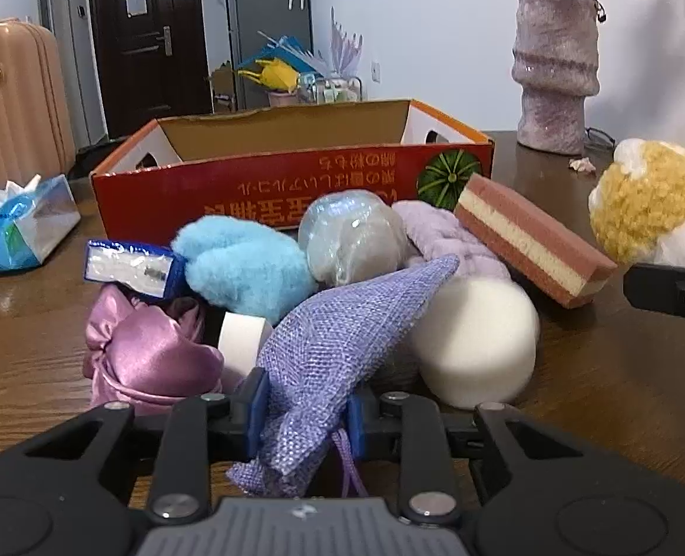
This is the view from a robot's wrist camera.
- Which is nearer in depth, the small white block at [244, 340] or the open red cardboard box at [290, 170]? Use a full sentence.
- In the comparison between the small white block at [244, 340] and the open red cardboard box at [290, 170], the closer to the camera is the small white block.
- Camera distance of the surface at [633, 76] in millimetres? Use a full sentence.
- The surface at [633, 76] has a depth from the camera of 593 millimetres.
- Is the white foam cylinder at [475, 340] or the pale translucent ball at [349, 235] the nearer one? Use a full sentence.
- In the comparison between the white foam cylinder at [475, 340] and the pale translucent ball at [349, 235], the closer to the camera is the white foam cylinder.
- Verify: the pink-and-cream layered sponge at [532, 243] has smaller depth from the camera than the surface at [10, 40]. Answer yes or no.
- yes
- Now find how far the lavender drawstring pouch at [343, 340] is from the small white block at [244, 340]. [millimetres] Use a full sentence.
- The vector from the small white block at [244, 340] to the lavender drawstring pouch at [343, 340] has a length of 73 millimetres.
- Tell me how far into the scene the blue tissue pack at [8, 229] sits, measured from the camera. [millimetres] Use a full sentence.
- Seen from the camera, the blue tissue pack at [8, 229] lies at a depth of 304 millimetres.
